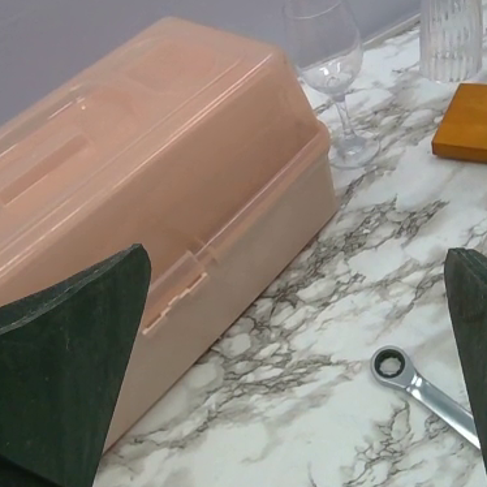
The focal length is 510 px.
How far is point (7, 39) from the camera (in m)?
0.58
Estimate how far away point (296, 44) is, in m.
0.51
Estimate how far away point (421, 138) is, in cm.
61.6
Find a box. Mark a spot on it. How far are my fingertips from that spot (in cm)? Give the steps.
Where the fingertips would meet: at (299, 263), depth ~ 14.9 cm
Box: at (182, 147), depth ~ 38.7 cm
Ahead = object depth - fingertip depth = 38.7 - 14.9 = 23.8 cm
Right of the fingertips ~ -9.8 cm
Down from the fingertips ~ -5.8 cm
Straight-line distance = sqrt(ahead**2 + right**2 + down**2) = sqrt(23.8**2 + (-9.8)**2 + (-5.8)**2) = 26.4 cm
